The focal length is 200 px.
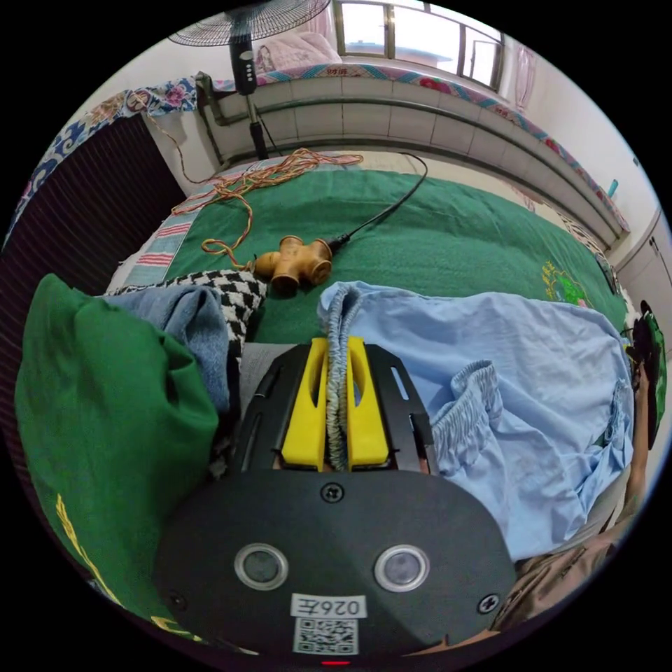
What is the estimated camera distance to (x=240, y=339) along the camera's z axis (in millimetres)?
186

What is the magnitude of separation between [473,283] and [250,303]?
369 mm

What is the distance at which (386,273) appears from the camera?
313 millimetres

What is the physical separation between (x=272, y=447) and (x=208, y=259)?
1.441ft

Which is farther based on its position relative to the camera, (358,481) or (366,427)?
(366,427)

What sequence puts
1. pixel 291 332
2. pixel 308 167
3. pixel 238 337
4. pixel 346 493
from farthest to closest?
1. pixel 308 167
2. pixel 291 332
3. pixel 238 337
4. pixel 346 493

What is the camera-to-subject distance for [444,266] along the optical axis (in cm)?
31.6

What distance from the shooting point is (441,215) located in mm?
359

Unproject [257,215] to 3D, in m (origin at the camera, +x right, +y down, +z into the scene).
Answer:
(-0.185, -0.289, 0.377)

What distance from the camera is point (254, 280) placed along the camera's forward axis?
0.241 m

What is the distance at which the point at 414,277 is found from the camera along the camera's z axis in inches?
12.04

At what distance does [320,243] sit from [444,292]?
220 millimetres

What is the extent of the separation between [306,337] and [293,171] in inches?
18.66

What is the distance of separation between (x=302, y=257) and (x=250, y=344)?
6.46 inches

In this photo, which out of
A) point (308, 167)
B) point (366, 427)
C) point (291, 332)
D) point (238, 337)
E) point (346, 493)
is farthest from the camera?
point (308, 167)

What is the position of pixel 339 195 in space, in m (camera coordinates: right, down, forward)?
(0.004, -0.328, 0.372)

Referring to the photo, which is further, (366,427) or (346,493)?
(366,427)

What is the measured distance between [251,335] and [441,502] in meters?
0.297

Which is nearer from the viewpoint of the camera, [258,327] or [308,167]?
[258,327]

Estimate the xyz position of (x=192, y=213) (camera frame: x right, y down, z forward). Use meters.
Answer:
(-0.420, -0.369, 0.402)

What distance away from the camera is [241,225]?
1.237 feet

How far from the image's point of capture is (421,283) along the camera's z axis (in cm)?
30.0

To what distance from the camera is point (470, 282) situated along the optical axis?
0.993 feet
